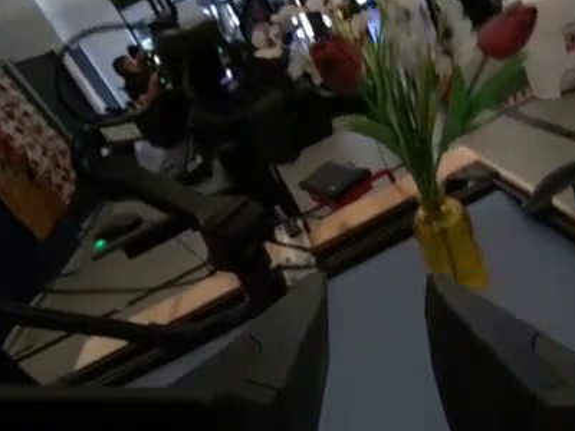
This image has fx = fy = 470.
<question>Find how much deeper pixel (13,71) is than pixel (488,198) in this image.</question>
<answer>It's 395.2 centimeters farther away.</answer>
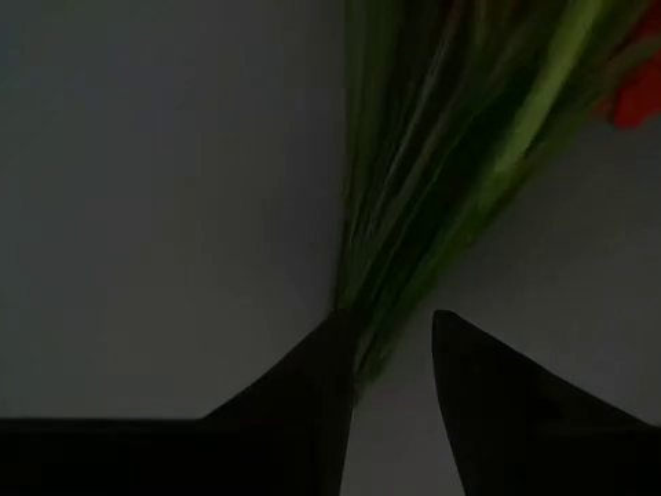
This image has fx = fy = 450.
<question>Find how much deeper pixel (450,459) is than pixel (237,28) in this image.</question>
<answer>It's 3.8 centimeters farther away.</answer>
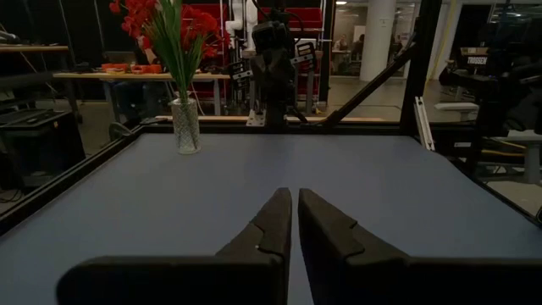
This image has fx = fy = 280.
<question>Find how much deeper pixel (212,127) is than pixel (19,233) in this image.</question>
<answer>It's 40.7 centimeters farther away.</answer>
